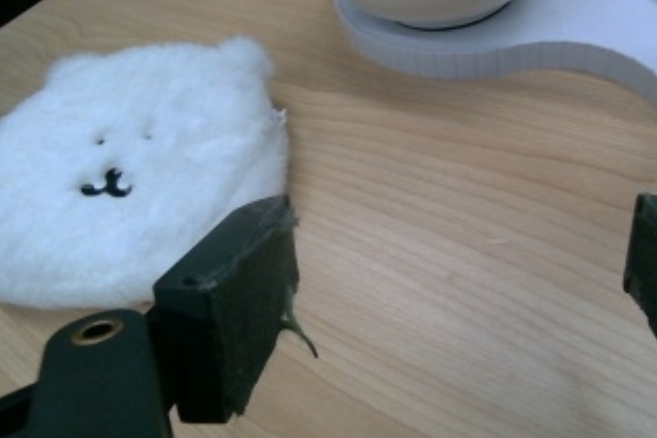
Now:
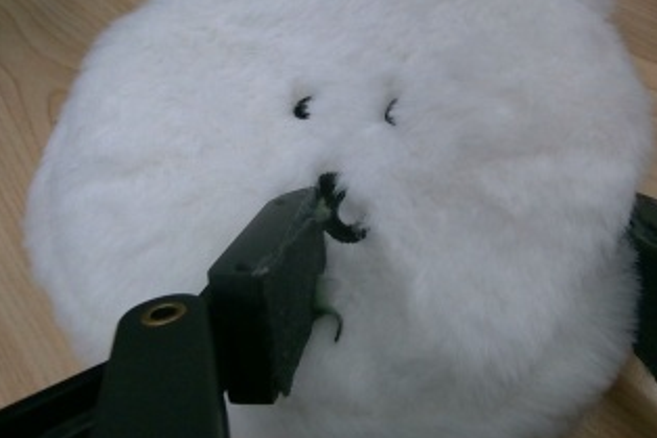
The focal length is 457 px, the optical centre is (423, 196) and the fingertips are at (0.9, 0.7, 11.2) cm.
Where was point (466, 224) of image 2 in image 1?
[178, 172]
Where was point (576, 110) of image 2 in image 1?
[225, 117]
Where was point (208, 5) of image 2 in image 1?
[48, 100]
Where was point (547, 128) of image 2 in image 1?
[213, 126]
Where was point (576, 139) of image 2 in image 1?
[224, 129]
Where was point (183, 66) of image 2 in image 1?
[31, 132]
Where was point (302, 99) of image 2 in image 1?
[100, 135]
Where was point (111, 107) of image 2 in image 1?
out of view
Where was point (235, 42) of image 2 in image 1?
[63, 115]
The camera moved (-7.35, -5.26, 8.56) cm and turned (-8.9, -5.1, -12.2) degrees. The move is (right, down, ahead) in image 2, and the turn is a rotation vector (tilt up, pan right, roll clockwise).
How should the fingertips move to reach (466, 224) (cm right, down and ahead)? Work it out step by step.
Same point in image 1: (178, 172)
Lens distortion: small
With the camera's turn undone = (178, 172) rotated by (8.9, 5.1, 12.2) degrees = (240, 56)
Shift in x = 240 - 466 = -226 px
Pixels from centre = 240 - 423 = -183 px
Depth = (focal length × move right - pixels from centre × move ahead) / shift = (457 × (-7.35) - (-183) × 8.56) / (-226) = (-3358.95 - (-1566.48)) / (-226) = -1792.47 / (-226) = 7.9 cm
Right of the camera = (x - centre x) × depth / focal length = (466 - 423) × 7.9 / 457 = 0.7 cm
Down from the camera = (y - centre y) × depth / focal length = (224 - 196) × 7.9 / 457 = 0.5 cm
Offset = (right, down, depth) - fingertips = (0.7, 0.5, 7.9) - (0.9, 0.7, 11.2) = (-0.2, -0.2, -3.3) cm
Between the fingers? maybe
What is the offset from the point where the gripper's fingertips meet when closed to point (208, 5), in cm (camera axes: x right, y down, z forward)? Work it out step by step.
Same point in image 1: (48, 100)
Lens distortion: too large to triangulate
Depth by eye ≈ 11.5 cm
Right of the camera = (x - centre x) × depth / focal length = (208 - 423) × 11.5 / 457 = -5.4 cm
Down from the camera = (y - centre y) × depth / focal length = (5 - 196) × 11.5 / 457 = -4.8 cm
Offset = (right, down, depth) - fingertips = (-5.4, -4.8, 11.5) - (0.9, 0.7, 11.2) = (-6.3, -5.5, 0.3) cm
Between the fingers? no
